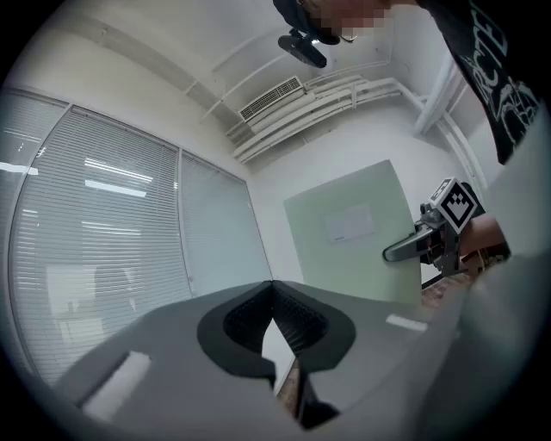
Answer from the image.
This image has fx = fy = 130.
In camera coordinates, pixel (344, 119) has a depth of 1.77 m.
The scene depth at pixel (278, 185) is 2.06 m.
The distance between the lens and pixel (181, 276) is 0.69 m.
Pixel (242, 277) appears at a camera distance of 1.22 m.
Depth comparison of pixel (204, 214) and pixel (232, 170): the farther is pixel (232, 170).
Pixel (290, 183) has a depth from the camera of 1.99 m.
